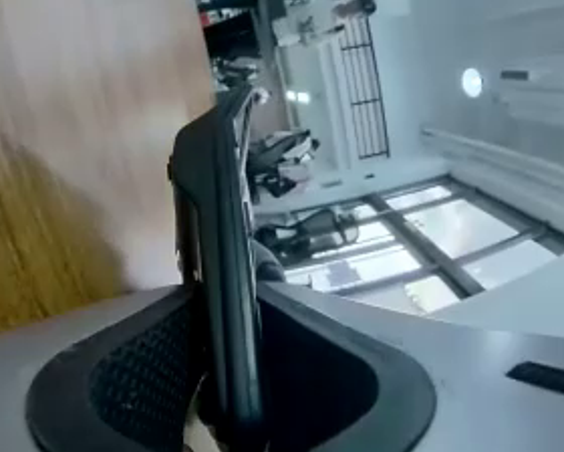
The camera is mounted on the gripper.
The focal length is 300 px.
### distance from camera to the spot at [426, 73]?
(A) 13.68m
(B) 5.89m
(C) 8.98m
B

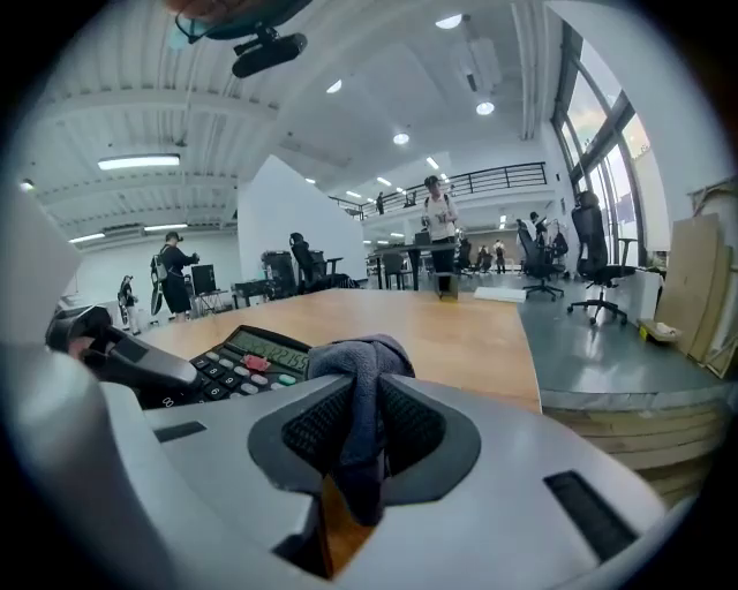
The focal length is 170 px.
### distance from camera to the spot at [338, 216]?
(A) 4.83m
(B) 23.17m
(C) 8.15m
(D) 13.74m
A

